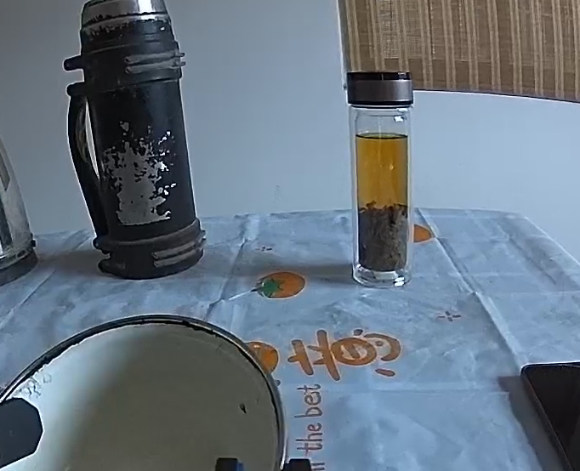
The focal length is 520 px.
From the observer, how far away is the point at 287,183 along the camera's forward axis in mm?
1919

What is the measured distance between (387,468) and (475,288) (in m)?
0.289

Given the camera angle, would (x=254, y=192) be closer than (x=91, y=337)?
No

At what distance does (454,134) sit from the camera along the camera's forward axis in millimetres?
1836

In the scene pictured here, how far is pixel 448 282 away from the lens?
54.7 centimetres

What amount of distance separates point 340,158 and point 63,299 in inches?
56.49

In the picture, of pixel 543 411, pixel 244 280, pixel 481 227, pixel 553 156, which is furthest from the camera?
pixel 553 156

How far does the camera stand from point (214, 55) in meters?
1.782

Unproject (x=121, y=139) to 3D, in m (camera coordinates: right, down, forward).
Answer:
(-0.182, -0.111, 0.551)

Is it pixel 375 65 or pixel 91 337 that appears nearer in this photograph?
pixel 91 337

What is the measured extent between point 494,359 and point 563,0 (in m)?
1.807

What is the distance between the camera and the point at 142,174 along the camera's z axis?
56.5cm

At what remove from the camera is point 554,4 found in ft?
5.378

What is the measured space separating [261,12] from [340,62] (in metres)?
0.325

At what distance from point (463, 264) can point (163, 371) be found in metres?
0.489

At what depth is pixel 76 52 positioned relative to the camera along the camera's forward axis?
179.2cm

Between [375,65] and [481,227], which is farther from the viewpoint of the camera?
[375,65]

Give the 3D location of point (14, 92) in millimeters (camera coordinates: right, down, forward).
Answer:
(-1080, -625, 1846)

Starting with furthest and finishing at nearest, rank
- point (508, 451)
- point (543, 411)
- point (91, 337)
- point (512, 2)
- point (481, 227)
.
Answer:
point (512, 2) > point (481, 227) > point (543, 411) > point (508, 451) > point (91, 337)

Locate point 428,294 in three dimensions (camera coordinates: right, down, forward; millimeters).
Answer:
(141, 57, 519)

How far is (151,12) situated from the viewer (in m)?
0.532

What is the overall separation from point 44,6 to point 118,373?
2.027 meters

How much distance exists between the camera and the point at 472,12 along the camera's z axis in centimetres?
170.0
